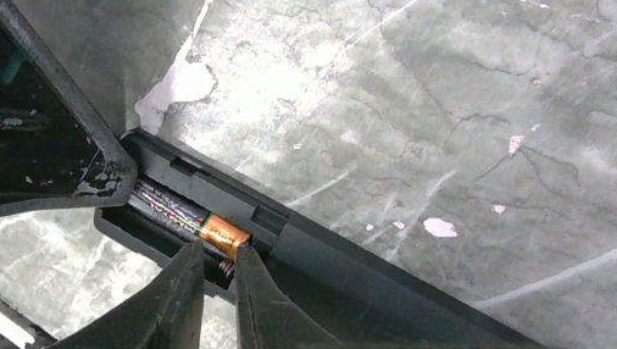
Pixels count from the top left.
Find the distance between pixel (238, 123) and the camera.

0.149 m

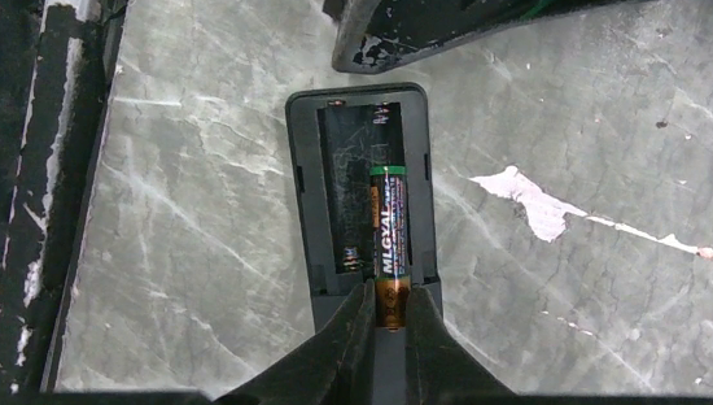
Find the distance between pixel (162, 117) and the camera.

0.161 m

